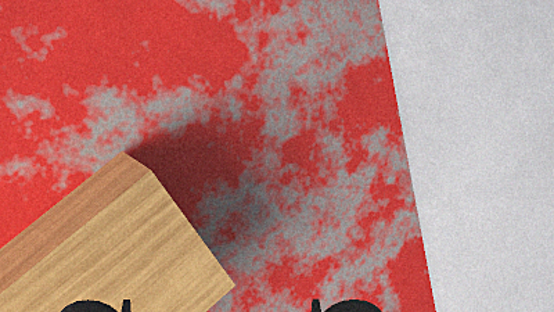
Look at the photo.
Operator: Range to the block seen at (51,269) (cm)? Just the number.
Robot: 22.0
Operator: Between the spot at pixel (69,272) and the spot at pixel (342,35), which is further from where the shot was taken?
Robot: spot at pixel (342,35)
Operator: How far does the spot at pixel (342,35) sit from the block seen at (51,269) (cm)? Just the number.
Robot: 14.2
